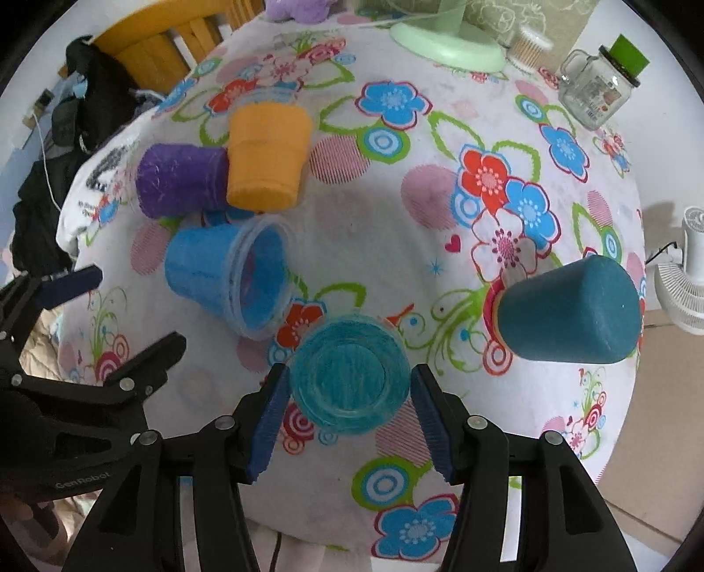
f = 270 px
From the camera, how far is pixel column 494, row 182? Tell me briefly.

Depth: 20.6 cm.

is pixel column 427, row 236 further away than 30 cm from cam
Write 1 for yes and 0 for no.

0

Give me the range from the camera to pixel column 154, row 383. Tell me briefly.

The camera is 9.7 cm from pixel column 154, row 383.

